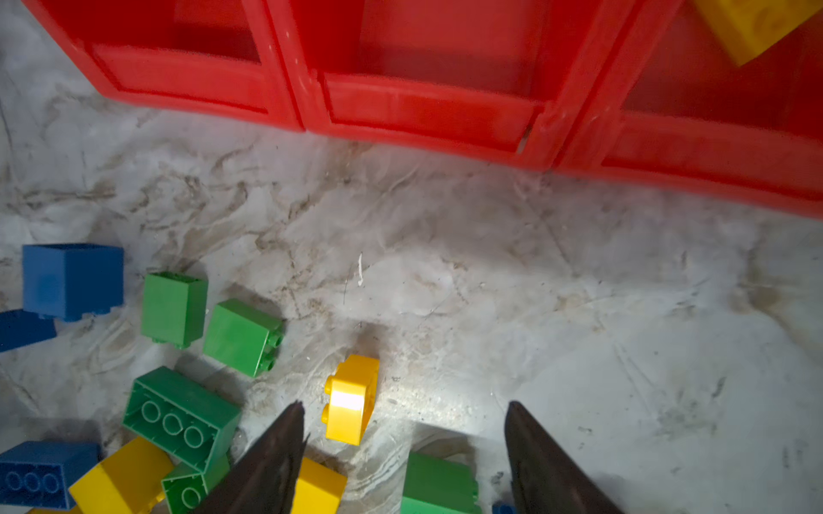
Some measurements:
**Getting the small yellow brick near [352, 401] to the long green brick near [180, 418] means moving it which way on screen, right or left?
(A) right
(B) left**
B

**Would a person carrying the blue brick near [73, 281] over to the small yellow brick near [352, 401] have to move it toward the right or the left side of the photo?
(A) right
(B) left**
A

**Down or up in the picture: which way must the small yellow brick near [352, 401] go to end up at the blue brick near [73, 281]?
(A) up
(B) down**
A

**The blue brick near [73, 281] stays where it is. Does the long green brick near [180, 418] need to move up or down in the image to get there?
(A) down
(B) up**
B

